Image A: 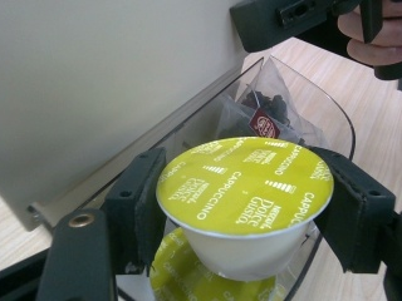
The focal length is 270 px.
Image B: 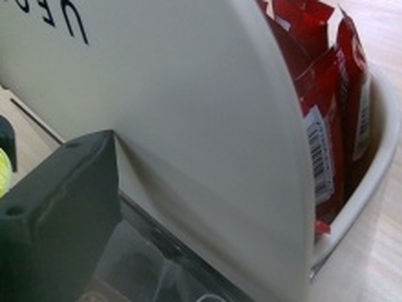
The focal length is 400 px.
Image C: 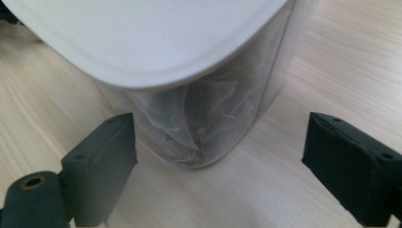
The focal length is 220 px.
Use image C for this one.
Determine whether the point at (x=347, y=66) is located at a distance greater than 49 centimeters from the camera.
No

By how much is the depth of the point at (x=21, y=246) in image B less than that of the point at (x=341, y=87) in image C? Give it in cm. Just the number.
15

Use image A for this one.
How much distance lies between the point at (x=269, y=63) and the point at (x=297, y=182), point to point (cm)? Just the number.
12

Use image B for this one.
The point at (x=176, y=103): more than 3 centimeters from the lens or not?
Yes

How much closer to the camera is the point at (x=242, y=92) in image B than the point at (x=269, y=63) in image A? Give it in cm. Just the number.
12

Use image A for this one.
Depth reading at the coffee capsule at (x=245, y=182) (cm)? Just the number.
8

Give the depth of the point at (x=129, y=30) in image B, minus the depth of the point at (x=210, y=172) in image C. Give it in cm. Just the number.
-10

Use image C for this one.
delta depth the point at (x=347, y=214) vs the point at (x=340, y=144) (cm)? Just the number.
8

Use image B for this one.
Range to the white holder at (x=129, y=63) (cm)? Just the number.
8

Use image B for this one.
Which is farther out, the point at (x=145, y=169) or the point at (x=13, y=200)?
point at (x=145, y=169)

